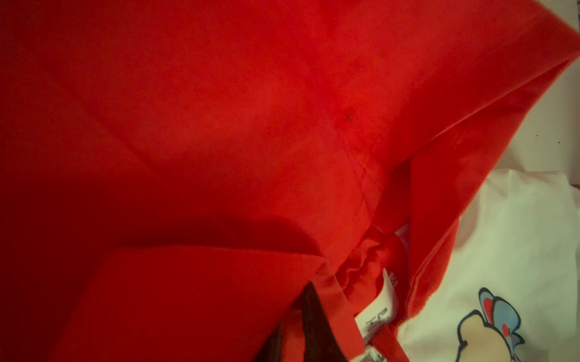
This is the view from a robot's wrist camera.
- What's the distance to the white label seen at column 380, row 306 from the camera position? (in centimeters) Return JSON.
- {"answer_cm": 13.2}
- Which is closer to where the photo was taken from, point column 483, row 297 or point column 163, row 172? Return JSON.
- {"answer": "point column 163, row 172"}
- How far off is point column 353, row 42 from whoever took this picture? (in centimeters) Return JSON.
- {"answer_cm": 8.8}
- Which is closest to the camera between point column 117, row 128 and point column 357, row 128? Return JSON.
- {"answer": "point column 117, row 128"}
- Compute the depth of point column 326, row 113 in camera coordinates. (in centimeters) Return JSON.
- {"answer_cm": 9.5}
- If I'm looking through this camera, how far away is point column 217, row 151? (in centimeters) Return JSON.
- {"answer_cm": 7.6}
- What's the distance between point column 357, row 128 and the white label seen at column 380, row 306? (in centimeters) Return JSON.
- {"answer_cm": 10.9}
